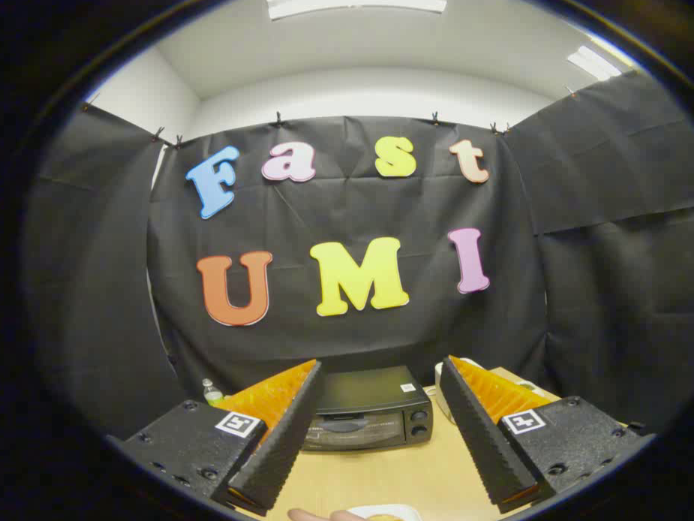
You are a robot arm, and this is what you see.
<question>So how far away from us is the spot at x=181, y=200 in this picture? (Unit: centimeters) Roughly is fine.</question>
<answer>89 centimeters</answer>
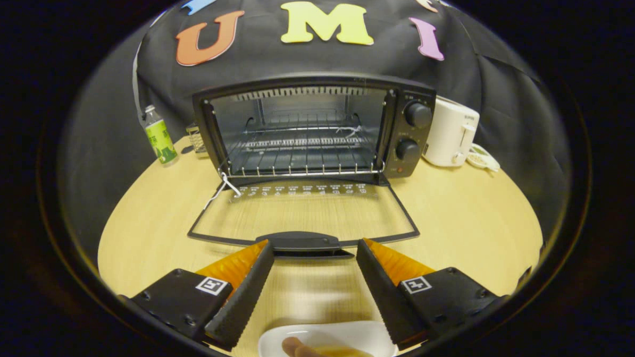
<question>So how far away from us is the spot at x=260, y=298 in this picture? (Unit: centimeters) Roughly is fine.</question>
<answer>13 centimeters</answer>
